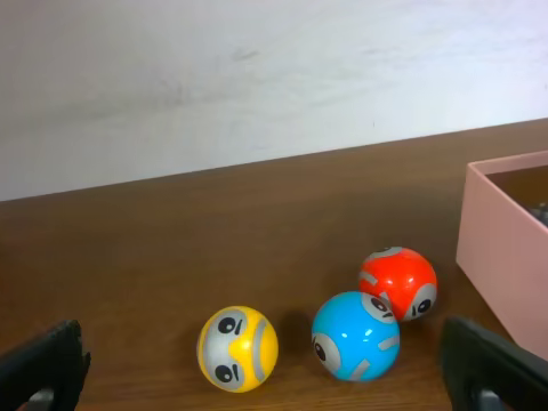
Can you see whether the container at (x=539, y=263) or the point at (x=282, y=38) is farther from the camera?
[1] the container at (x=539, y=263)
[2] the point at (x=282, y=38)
2

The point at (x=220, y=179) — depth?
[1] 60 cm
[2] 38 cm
1

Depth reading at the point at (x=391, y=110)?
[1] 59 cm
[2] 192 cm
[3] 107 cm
1

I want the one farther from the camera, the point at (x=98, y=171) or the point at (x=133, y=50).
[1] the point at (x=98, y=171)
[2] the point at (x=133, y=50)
1

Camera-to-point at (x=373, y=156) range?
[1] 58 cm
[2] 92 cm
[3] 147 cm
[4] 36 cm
1

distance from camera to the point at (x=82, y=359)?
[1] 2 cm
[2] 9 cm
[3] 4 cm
2

